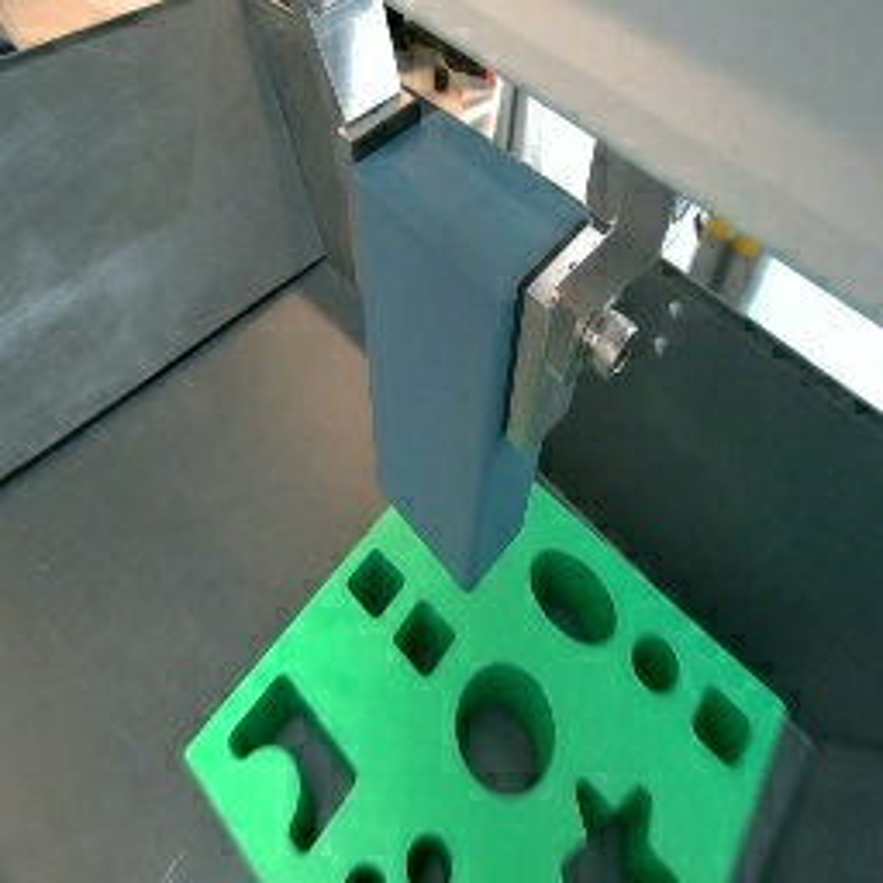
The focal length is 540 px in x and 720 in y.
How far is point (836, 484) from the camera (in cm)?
28.5
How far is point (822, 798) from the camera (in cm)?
30.7
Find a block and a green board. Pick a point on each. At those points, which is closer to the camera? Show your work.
Block: at (453, 229), depth ≈ 12.1 cm
Green board: at (629, 715), depth ≈ 28.8 cm
Comparison: 12.1 < 28.8
Closer: block
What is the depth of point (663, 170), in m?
0.07
